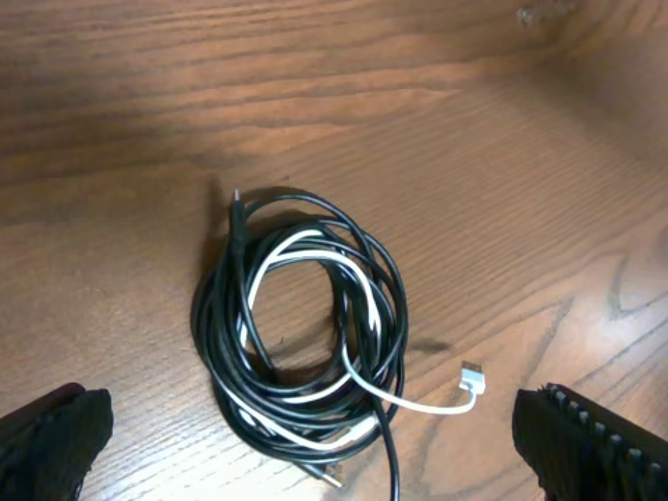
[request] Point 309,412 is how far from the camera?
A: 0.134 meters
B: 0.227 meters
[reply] B
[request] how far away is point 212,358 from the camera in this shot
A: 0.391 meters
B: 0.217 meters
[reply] B
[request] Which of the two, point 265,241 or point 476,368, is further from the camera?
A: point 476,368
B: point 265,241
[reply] A
